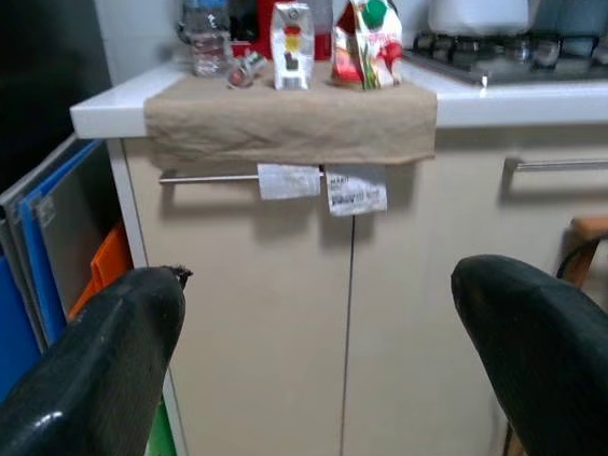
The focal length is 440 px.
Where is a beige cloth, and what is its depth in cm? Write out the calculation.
Location: (292, 119)
Edges: (146, 124), (436, 116)
Apparent span = sqrt((436 - 146)^2 + (124 - 116)^2) = 290 px
Actual span ≈ 32.4 cm
Distance from the camera = focal length * actual span / apparent span = 440 * 32.4 / 290 = 49.2 cm
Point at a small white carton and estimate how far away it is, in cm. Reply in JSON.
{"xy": [292, 44], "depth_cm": 52.8}
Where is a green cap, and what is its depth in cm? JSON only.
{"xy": [374, 13], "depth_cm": 51.2}
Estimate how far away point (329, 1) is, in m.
0.815
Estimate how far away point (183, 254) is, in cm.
58.7
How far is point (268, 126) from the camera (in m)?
0.494
